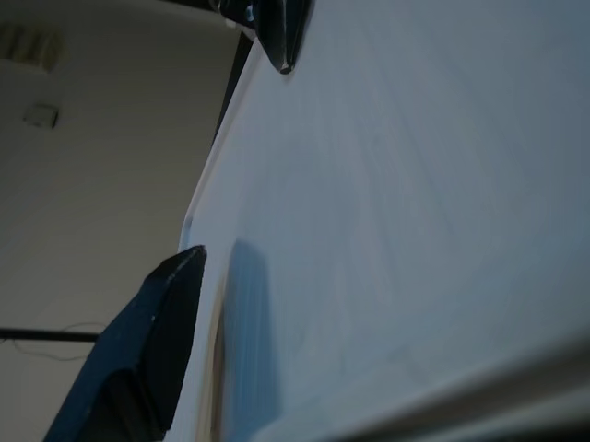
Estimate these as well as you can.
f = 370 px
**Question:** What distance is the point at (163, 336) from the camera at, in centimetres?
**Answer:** Maybe 7.6 centimetres.

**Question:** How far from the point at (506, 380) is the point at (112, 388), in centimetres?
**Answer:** That's roughly 7.0 centimetres.

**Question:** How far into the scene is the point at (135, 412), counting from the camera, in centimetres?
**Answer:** Estimated at 7.0 centimetres.

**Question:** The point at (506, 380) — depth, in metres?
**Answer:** It's about 0.063 metres away.

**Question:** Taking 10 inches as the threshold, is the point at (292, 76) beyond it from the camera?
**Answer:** no

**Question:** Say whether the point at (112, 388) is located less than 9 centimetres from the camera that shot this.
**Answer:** yes

